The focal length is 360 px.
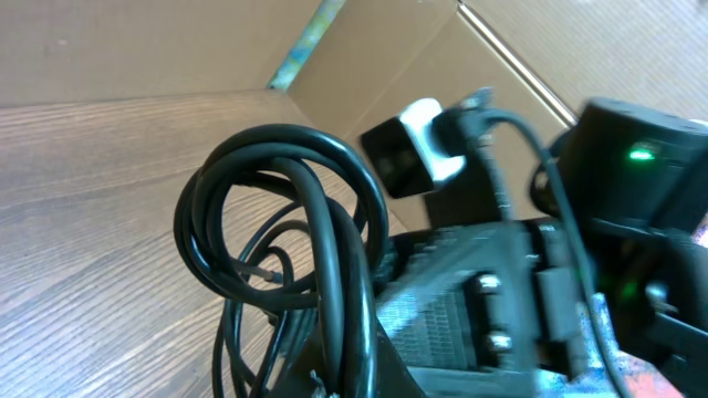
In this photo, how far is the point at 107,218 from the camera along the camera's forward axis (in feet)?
1.569

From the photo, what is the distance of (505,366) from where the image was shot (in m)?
0.124

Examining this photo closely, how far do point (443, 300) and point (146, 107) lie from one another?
0.680 metres

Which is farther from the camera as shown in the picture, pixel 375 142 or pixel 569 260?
pixel 375 142

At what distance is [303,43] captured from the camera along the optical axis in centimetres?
88.4

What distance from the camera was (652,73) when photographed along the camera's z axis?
61.1 centimetres

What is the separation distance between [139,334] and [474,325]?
1.413ft

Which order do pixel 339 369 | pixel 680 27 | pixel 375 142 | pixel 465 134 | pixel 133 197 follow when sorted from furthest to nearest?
1. pixel 680 27
2. pixel 133 197
3. pixel 375 142
4. pixel 465 134
5. pixel 339 369

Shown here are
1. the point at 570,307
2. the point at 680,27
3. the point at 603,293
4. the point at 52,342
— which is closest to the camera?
the point at 570,307

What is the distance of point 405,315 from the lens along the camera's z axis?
0.120 meters

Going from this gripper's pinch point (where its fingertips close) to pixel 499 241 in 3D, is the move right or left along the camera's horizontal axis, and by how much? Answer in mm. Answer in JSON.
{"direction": "right", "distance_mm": 53}

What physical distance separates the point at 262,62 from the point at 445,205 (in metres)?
0.753

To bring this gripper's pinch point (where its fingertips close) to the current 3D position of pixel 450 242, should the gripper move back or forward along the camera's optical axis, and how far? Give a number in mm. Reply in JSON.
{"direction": "forward", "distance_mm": 37}

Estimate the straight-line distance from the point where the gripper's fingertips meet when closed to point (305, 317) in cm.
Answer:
6.4

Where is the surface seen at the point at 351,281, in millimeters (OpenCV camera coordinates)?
(-1, 18, 79)

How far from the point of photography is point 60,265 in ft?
1.350

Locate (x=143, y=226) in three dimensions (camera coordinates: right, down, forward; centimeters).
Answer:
(-29.8, 3.8, 50.2)

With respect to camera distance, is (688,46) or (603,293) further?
(688,46)

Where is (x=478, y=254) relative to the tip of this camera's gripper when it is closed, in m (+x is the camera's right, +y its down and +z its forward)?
(0.045, -0.014, 0.032)

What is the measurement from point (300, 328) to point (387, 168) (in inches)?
3.42

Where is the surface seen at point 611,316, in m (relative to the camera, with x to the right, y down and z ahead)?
(0.148, 0.068, 0.206)

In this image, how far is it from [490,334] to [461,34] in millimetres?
739

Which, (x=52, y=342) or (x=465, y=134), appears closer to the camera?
(x=465, y=134)

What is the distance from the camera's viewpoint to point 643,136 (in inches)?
6.48

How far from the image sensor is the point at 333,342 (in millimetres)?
72

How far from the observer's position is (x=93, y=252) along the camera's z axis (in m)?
0.442
